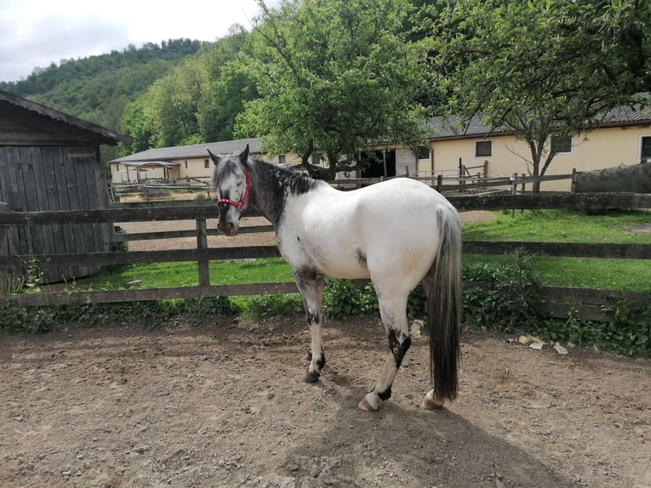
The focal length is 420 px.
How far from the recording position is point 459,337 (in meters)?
2.96

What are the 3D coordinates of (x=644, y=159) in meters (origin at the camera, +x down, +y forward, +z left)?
(-3.38, 16.76, -12.73)

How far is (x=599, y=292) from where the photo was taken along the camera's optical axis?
4218mm

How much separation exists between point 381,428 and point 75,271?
6.86 meters

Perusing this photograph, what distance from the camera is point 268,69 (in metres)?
10.2

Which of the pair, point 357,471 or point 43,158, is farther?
point 43,158

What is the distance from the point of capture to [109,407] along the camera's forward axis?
10.9 ft

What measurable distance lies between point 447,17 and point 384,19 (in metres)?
4.60

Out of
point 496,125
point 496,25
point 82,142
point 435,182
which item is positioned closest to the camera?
point 496,25

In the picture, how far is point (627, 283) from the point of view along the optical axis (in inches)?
232

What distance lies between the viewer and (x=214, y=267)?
8326mm

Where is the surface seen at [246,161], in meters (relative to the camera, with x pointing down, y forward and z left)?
(-0.74, 3.76, 0.71)

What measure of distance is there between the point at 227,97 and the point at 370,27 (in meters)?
44.2

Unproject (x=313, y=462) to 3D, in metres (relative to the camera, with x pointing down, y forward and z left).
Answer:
(1.35, 2.58, 0.07)

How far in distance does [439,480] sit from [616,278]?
210 inches

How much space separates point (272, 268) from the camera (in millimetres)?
7753

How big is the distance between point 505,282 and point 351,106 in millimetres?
5835

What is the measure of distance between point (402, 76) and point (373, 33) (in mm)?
1256

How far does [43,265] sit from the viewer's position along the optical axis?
5.11 meters

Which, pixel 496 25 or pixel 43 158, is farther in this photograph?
pixel 43 158

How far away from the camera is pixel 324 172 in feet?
34.5

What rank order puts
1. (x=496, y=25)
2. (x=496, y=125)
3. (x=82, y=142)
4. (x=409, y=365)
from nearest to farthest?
1. (x=409, y=365)
2. (x=496, y=25)
3. (x=496, y=125)
4. (x=82, y=142)

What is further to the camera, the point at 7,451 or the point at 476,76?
the point at 476,76
